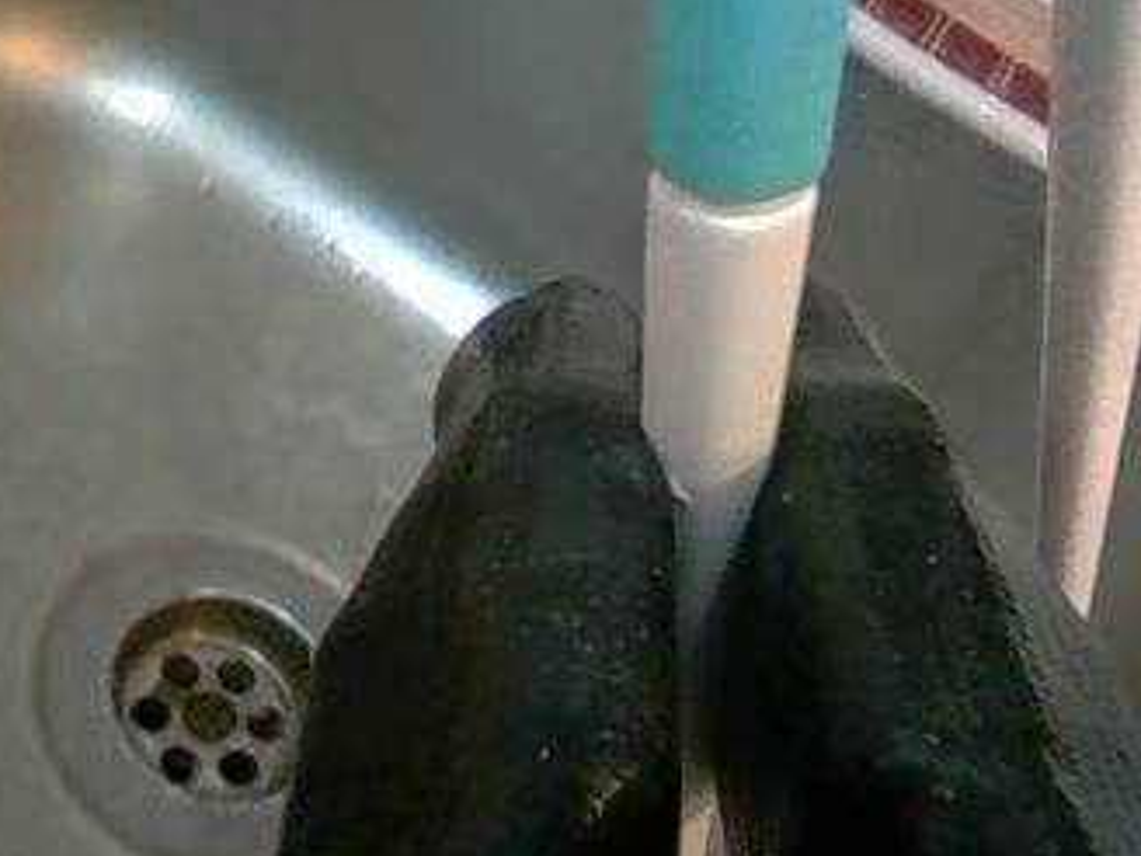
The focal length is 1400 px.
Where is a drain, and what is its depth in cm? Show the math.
Pixel: (172, 652)
Endpoints: (130, 845), (210, 542)
Size in pixels = √((210 - 130)² + (845 - 542)²) = 313 px
Actual size ≈ 7.4 cm
Depth = focal length × actual size / size in pixels = 1400 × 7.4 / 313 = 33.1 cm
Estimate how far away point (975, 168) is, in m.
0.346
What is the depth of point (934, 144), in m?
0.348
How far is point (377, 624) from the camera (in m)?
0.064
